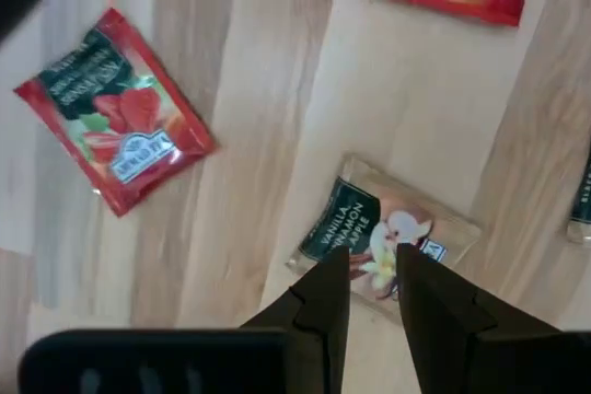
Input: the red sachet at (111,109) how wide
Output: 72 millimeters
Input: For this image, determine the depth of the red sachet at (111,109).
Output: 166 millimeters
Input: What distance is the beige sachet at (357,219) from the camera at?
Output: 175 millimeters
